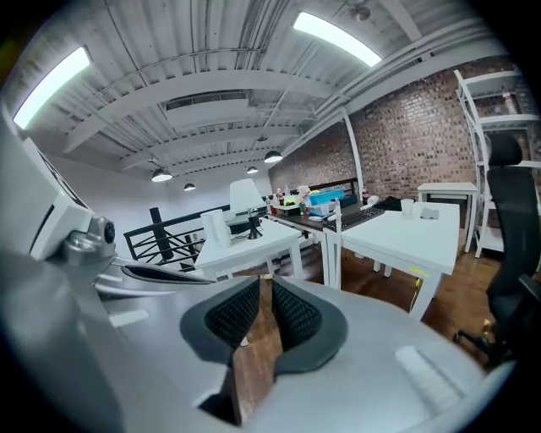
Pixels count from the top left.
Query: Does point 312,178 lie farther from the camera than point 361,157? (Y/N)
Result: Y.
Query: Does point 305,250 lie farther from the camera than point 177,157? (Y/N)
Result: N.
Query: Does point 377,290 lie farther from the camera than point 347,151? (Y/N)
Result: N.
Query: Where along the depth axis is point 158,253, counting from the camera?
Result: 1.91 metres.
